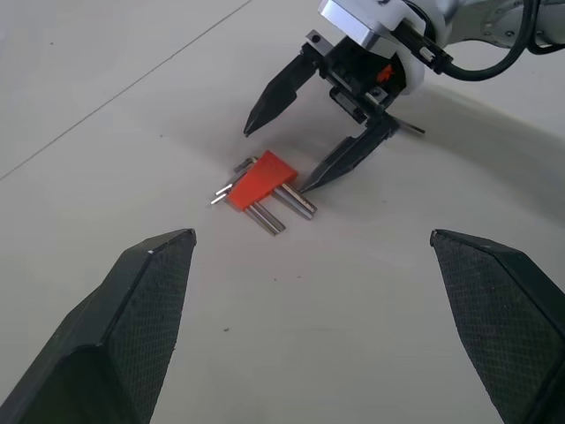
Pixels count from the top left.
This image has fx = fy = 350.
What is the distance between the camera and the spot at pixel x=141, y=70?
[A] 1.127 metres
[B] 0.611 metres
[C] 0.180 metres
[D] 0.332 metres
D

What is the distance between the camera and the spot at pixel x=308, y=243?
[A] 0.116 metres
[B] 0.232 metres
B

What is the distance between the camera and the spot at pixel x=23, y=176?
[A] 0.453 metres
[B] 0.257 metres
B

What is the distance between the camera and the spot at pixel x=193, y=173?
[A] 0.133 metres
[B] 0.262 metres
B

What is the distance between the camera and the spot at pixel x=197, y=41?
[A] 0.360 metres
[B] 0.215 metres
A

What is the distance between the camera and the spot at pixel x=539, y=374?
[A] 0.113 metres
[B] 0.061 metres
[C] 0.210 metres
B

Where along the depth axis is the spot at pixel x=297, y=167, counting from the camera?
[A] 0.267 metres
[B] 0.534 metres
A

